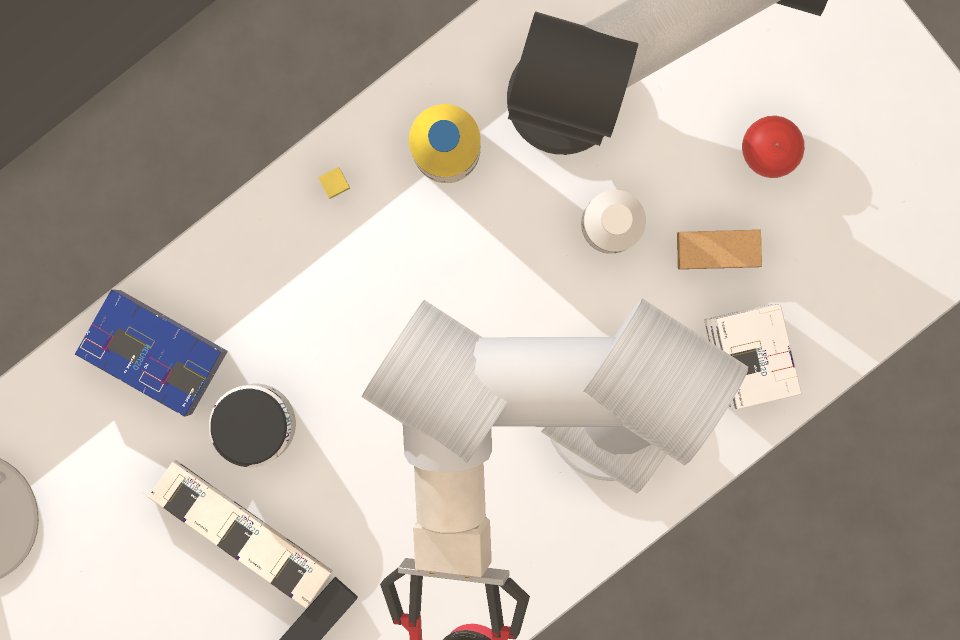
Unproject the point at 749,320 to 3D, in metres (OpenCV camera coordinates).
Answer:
(0.261, 0.000, 2.792)

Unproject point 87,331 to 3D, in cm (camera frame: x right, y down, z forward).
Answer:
(-39.1, 1.1, 287.6)

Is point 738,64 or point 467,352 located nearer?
point 467,352

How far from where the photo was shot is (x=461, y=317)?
2.952 meters

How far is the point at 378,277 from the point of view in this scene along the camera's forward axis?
295.2cm

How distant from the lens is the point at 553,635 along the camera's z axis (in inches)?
152.17

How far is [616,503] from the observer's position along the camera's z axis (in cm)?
295.2

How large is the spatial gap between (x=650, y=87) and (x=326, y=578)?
0.599 metres

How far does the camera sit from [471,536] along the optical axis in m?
2.599

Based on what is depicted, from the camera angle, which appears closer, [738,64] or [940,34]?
[738,64]

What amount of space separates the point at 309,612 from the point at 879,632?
3.881 ft

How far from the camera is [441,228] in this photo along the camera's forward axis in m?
2.952

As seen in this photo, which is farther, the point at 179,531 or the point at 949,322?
the point at 949,322

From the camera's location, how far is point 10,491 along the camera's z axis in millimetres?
2938

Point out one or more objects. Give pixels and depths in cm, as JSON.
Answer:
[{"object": "block", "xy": [334, 182], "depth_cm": 292.8}, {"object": "box", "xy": [719, 249], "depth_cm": 291.7}]

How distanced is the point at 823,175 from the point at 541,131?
0.965ft

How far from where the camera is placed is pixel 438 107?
279.8 centimetres

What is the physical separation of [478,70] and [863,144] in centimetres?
40.1
